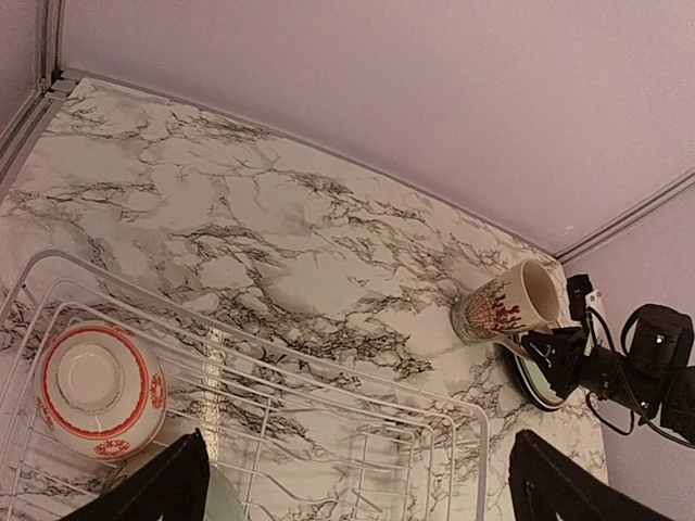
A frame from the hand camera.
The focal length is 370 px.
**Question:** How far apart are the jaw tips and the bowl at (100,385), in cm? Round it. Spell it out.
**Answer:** Nineteen centimetres.

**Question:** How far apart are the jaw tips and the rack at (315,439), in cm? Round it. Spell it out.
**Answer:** Twenty-eight centimetres.

